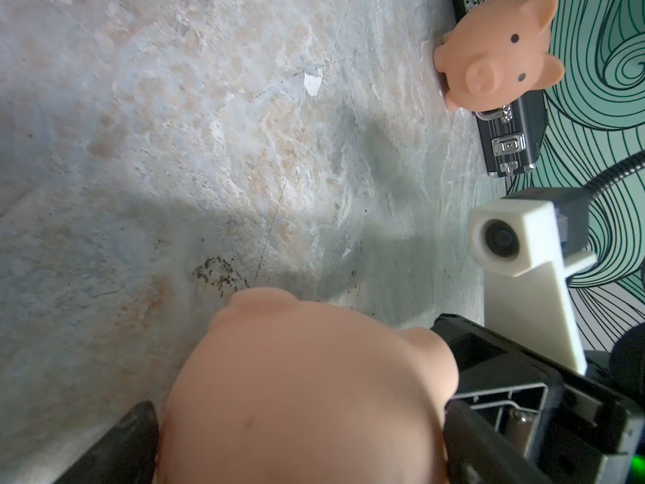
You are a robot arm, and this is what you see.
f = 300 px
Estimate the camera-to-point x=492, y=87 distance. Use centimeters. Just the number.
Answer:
34
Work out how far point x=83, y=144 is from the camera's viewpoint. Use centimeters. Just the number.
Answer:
11
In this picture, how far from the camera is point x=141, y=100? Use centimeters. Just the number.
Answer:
12
